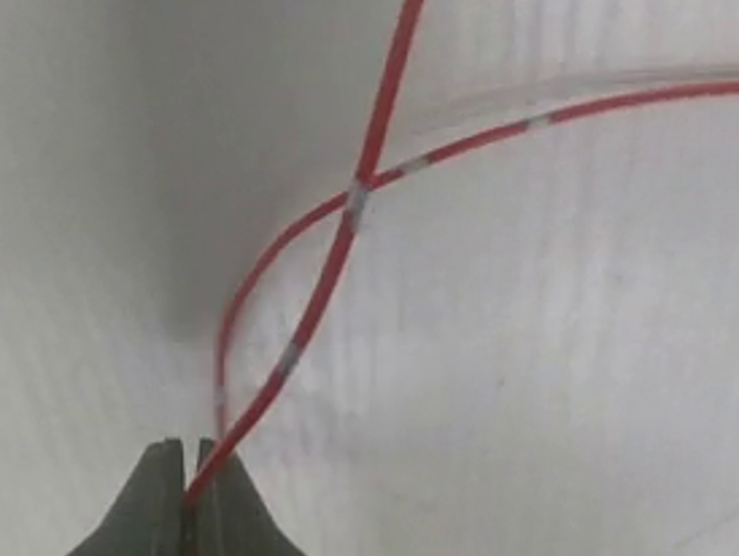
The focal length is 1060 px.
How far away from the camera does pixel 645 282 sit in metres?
0.150

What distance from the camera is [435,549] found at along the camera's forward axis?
0.183 meters

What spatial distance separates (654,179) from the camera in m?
0.140

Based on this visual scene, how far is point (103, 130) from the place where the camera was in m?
0.131

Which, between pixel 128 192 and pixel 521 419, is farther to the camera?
pixel 521 419

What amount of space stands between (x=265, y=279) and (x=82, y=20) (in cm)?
4.4

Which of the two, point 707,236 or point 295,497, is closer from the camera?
point 707,236

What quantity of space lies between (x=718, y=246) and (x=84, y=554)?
93 mm

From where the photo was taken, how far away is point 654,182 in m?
0.140

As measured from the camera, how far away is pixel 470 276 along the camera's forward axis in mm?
148

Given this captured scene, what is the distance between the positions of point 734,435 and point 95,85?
10.8 centimetres

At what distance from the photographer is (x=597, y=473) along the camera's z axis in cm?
17.3

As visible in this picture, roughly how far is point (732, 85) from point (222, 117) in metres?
0.060

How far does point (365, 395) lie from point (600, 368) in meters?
0.034

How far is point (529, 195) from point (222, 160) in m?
0.040

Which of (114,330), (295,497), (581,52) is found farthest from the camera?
(295,497)

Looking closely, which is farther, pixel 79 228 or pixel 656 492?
pixel 656 492

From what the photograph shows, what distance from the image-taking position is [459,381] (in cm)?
16.0

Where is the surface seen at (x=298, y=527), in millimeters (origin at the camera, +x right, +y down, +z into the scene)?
(-12, 43, 179)

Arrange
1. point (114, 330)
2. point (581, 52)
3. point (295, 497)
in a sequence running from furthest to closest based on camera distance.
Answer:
point (295, 497) → point (114, 330) → point (581, 52)

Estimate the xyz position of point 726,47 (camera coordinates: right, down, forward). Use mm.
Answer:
(40, -26, 130)

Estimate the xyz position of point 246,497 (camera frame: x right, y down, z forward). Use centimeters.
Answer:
(-1.4, 2.5, 11.9)

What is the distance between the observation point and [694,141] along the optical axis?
0.449 feet
